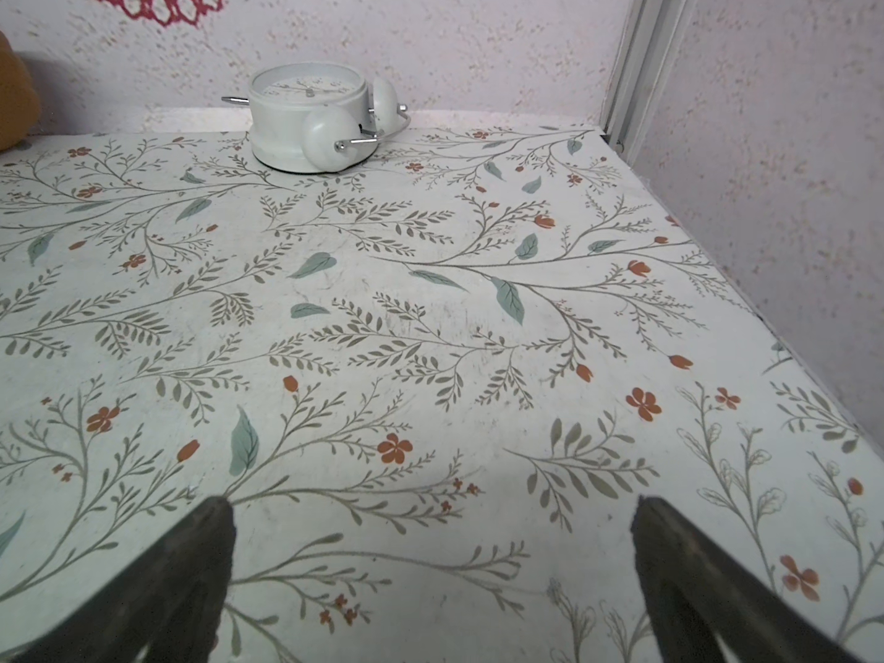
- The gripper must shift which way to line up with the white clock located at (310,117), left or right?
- Left
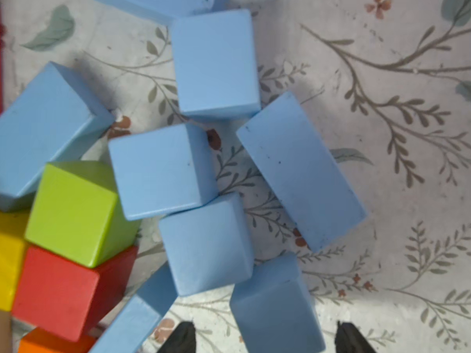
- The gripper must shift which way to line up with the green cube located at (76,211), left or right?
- Left
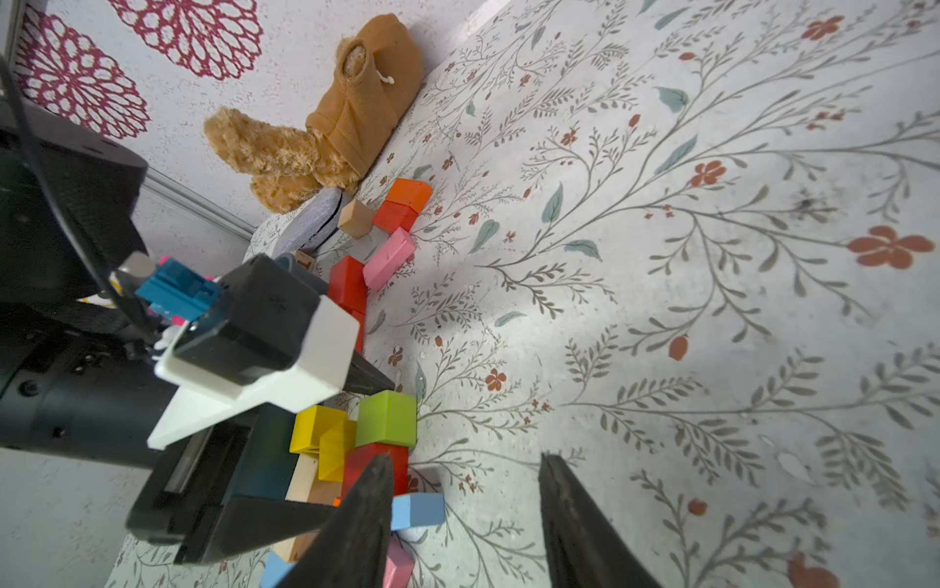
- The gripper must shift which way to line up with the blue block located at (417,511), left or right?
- Left
